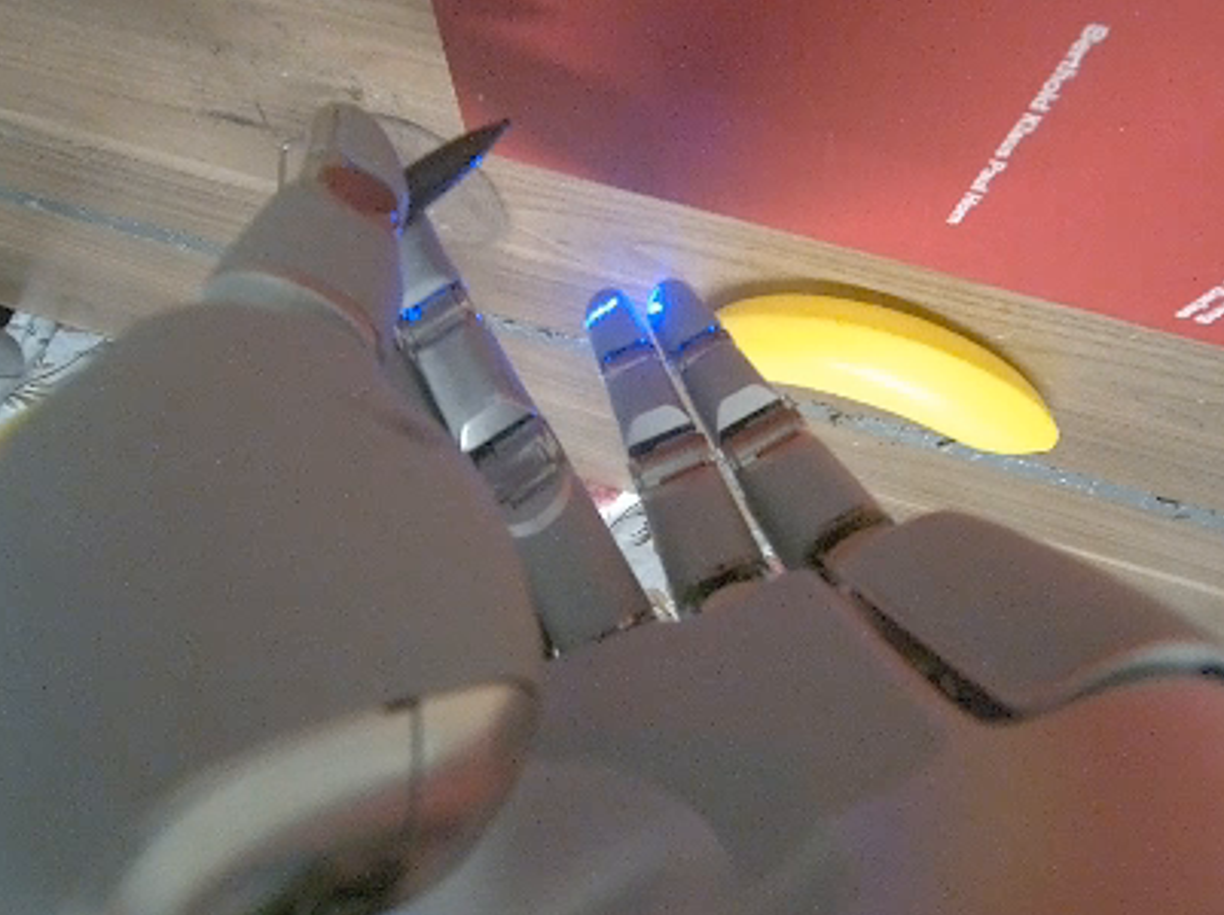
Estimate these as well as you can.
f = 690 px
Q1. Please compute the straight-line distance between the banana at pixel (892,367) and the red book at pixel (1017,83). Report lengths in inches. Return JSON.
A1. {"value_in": 5.3}

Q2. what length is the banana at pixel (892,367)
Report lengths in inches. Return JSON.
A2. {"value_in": 5.5}

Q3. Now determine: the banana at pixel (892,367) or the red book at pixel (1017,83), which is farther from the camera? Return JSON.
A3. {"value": "banana"}

